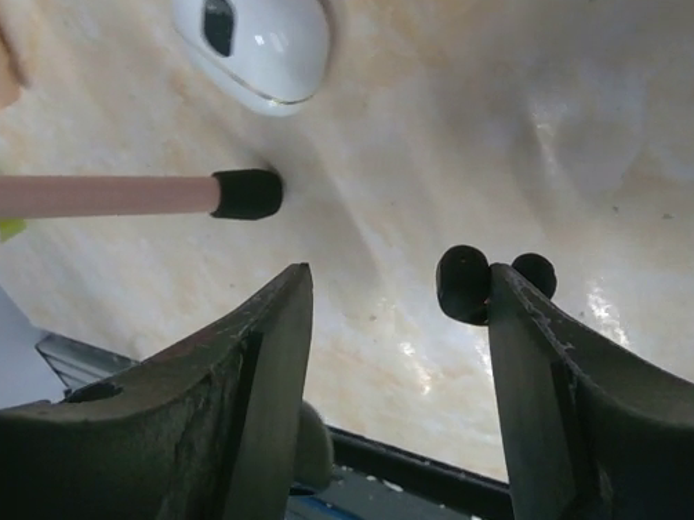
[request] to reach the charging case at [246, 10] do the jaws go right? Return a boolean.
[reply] false
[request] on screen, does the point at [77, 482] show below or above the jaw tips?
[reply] In the shot, the point at [77, 482] is below the jaw tips.
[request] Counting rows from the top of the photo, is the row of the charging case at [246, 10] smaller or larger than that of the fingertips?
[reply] The row number is smaller for the charging case at [246, 10].
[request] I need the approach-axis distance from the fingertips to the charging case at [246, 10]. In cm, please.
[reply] Around 5.9 centimetres forward.
